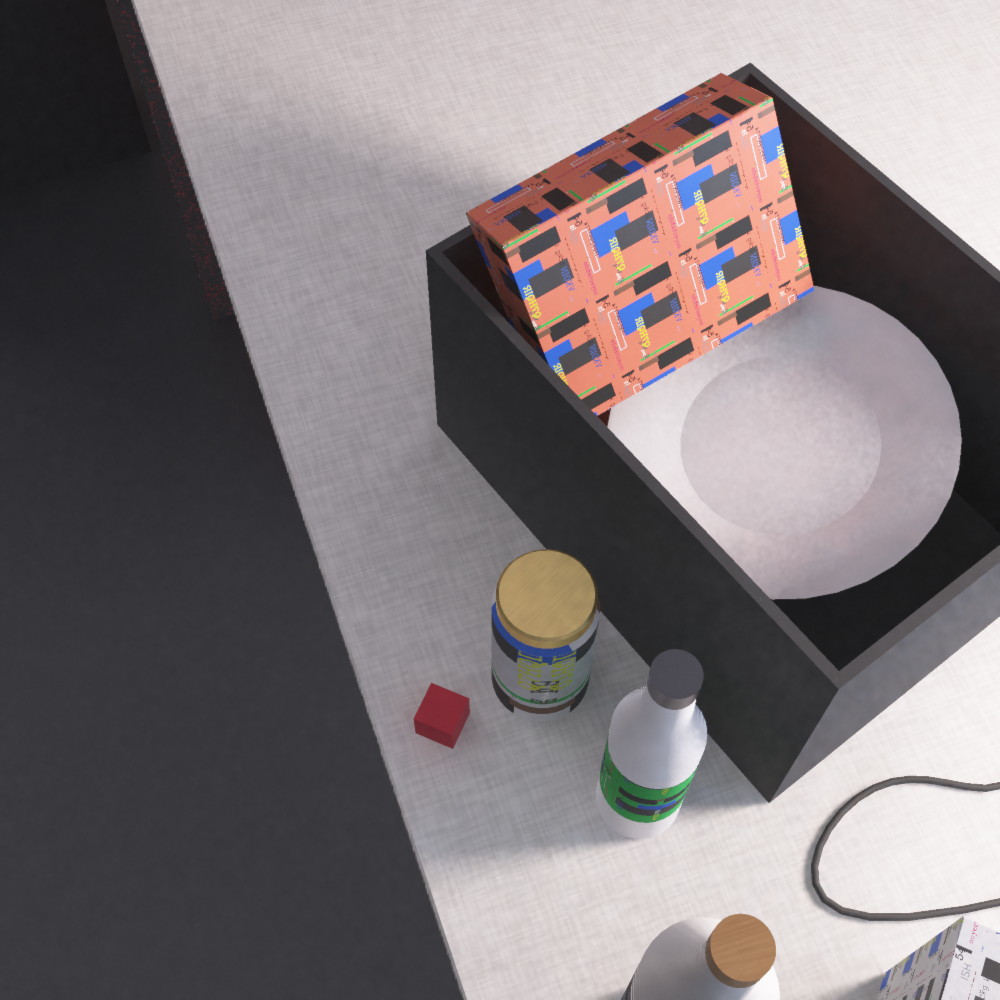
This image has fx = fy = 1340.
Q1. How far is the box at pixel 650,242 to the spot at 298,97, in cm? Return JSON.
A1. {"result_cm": 54.0}

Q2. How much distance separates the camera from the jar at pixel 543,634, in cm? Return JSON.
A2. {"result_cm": 85.4}

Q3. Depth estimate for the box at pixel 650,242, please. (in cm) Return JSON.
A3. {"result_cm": 89.0}

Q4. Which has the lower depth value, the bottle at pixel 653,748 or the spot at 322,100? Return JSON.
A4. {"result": "bottle at pixel 653,748"}

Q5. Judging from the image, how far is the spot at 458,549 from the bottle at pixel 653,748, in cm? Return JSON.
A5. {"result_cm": 29.8}

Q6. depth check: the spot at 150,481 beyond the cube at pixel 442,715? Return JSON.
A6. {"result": true}

